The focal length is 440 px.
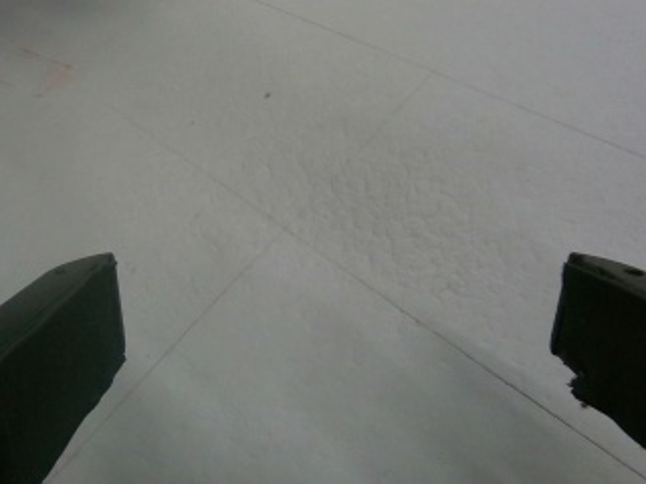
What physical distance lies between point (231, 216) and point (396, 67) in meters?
0.096

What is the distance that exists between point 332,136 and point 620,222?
0.102 metres

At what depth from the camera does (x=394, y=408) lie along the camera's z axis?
0.410 ft

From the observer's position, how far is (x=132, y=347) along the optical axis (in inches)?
5.53

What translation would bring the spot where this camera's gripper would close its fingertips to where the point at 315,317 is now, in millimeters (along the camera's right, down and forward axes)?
(-4, 18, 27)

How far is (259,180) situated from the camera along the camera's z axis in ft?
0.550

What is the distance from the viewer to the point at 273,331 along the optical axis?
0.456 feet

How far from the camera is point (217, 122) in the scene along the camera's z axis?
0.185m

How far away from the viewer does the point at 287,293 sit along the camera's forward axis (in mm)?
145

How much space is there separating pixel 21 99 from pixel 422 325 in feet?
0.704

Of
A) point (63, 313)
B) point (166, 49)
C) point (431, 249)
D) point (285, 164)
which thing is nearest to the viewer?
point (63, 313)

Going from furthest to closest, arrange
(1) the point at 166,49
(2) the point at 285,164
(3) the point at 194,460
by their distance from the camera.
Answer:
(1) the point at 166,49 > (2) the point at 285,164 > (3) the point at 194,460

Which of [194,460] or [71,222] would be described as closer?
[194,460]

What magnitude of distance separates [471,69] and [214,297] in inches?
5.41

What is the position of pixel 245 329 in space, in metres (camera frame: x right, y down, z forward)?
(-0.025, 0.028, 0.140)

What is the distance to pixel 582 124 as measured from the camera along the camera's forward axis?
16.5 centimetres

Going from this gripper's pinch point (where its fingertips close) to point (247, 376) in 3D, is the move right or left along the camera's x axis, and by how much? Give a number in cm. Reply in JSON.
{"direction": "left", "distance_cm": 2.5}

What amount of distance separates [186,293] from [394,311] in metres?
0.070

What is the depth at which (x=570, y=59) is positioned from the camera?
18.1 cm

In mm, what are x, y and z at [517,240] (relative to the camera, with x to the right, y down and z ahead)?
(63, 0, 145)

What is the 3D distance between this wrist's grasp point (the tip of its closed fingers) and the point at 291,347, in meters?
0.037

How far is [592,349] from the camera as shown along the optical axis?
8.5cm

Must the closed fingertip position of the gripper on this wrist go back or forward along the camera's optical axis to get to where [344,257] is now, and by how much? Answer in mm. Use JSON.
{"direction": "forward", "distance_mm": 36}

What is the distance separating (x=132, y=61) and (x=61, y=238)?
0.100 m

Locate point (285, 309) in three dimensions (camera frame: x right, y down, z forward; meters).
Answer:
(-0.012, 0.022, 0.142)

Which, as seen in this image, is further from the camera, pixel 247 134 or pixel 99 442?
pixel 247 134

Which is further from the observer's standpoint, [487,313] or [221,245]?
[221,245]
